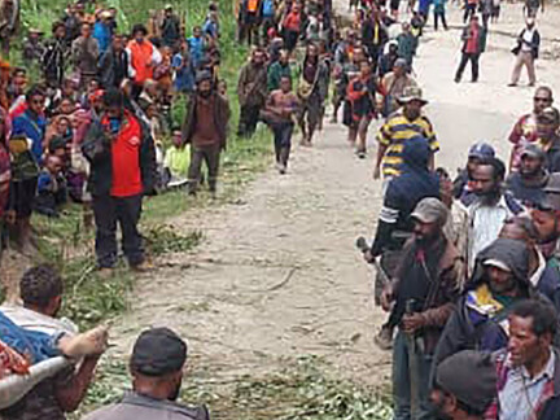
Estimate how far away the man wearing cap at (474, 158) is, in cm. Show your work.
Opposite edges: (493, 147), (451, 191)
Actual size ~ 37.9 cm
Apparent size = sqrt((493 - 451)**2 + (191 - 147)**2) = 61 px
Focal length ~ 1170 px
Depth = focal length * actual size / apparent size = 1170 * 37.9 / 61 = 726.9 cm
